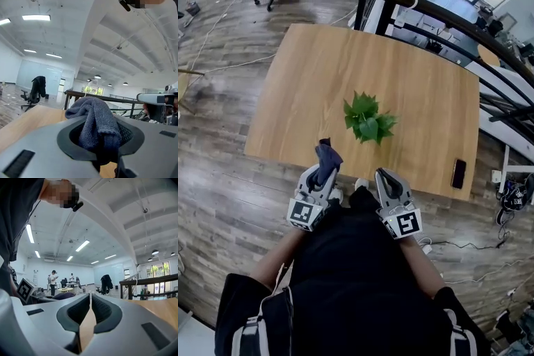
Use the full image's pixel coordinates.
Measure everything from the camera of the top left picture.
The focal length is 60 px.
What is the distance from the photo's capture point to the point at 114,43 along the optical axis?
2.436 meters

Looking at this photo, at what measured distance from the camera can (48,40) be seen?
114.29 inches

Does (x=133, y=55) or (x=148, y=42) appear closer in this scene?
(x=148, y=42)

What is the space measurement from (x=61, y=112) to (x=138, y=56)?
4.246 meters

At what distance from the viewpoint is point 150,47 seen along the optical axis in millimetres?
1623

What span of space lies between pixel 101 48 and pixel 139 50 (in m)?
1.983

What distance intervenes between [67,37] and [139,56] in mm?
4194

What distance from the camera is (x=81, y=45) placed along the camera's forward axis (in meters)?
1.342

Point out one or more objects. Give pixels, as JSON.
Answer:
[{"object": "black office chair", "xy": [34, 91]}]

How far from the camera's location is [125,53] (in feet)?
9.420

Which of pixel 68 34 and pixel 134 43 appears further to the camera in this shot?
pixel 68 34

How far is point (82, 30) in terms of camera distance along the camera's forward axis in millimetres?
2080

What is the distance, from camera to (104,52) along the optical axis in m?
3.275

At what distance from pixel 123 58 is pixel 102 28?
7.197ft

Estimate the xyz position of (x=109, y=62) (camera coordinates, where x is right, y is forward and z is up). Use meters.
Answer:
(1.519, 4.265, 2.002)

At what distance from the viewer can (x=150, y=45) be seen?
1492 millimetres

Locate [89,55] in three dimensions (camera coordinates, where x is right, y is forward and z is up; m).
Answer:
(0.006, 3.993, 2.383)

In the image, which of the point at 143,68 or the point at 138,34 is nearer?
the point at 138,34
